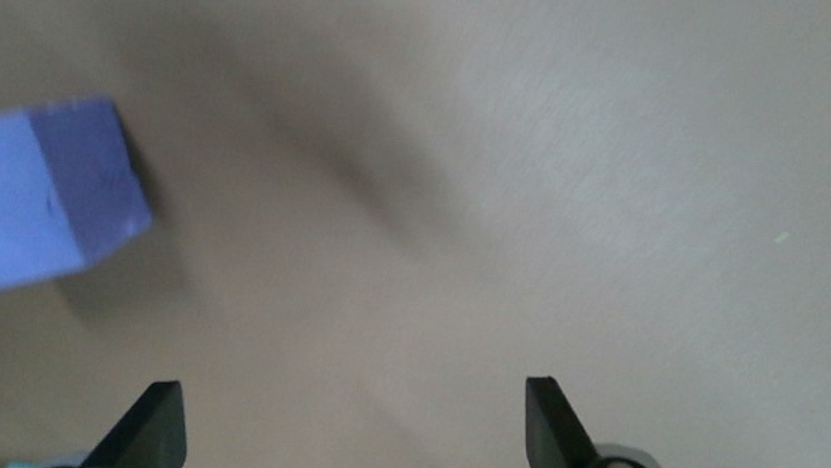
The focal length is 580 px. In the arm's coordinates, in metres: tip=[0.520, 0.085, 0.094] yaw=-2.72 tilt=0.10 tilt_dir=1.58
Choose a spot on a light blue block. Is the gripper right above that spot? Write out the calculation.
Light blue block: pixel (24, 194)
Where the gripper would land: (376, 260)
Offset right in the picture ≈ -0.118 m
Offset up in the picture ≈ 0.045 m
Picture right, in the arm's axes = (cos(yaw), sin(yaw)) = (cos(-2.72), sin(-2.72)) = (-0.912, -0.409)
Picture up, in the arm's axes = (-sin(yaw), cos(yaw)) = (0.409, -0.912)
Move = offset right × picture right + offset up × picture up = -0.118 × (-0.912, -0.409) + 0.045 × (0.409, -0.912) = (0.126, 0.007) m
Goal = tip + move = (0.520, 0.085) + (0.126, 0.007) = (0.646, 0.092) m
Distance to move = √(0.126² + 0.007²) = 0.126 m
Lined up (within 0.02 m)? 0.126 ≥ 0.02, so no
